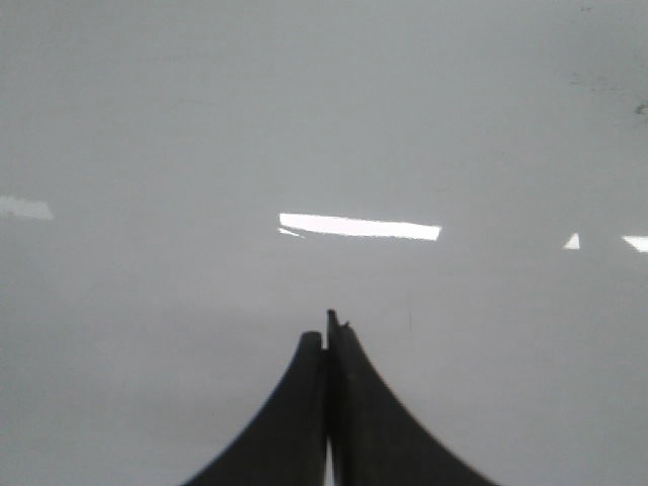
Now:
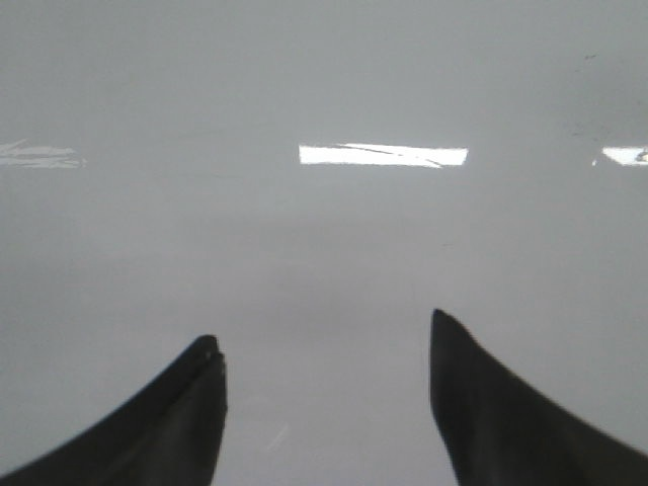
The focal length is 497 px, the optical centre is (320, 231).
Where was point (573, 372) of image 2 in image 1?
[573, 334]
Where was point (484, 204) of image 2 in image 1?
[476, 147]
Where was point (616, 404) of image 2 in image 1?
[620, 374]
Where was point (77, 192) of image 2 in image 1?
[37, 111]
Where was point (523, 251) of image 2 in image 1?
[517, 199]
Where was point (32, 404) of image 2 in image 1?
out of view
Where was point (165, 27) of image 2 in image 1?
out of view
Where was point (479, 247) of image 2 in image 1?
[470, 192]
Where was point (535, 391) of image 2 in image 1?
on the gripper
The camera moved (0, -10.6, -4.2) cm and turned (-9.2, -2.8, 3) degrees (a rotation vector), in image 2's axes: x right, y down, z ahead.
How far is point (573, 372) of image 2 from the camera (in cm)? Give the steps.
Same point in image 1: (573, 334)
Lens distortion: small
Corrected for the turn = (573, 334) rotated by (9.2, 2.8, -3) degrees = (602, 240)
Disparity in y = 240 - 372 = -132 px
Pixels from centre = 240 - 231 = 9 px
Depth = (focal length * move down - pixels from centre * move ahead) / disparity = (497 * (-10.6) - 9 * (-4.2)) / (-132) = (-5268.2 - (-37.8)) / (-132) = -5230.4 / (-132) = 39.6 cm
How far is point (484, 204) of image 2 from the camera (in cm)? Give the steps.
Same point in image 1: (476, 147)
Lens distortion: small
Corrected for the turn = (476, 147) rotated by (9.2, 2.8, -3) degrees = (504, 50)
Disparity in y = 50 - 204 = -154 px
Pixels from centre = 50 - 231 = -181 px
Depth = (focal length * move down - pixels from centre * move ahead) / disparity = (497 * (-10.6) - (-181) * (-4.2)) / (-154) = (-5268.2 - 760.2) / (-154) = -6028.4 / (-154) = 39.1 cm
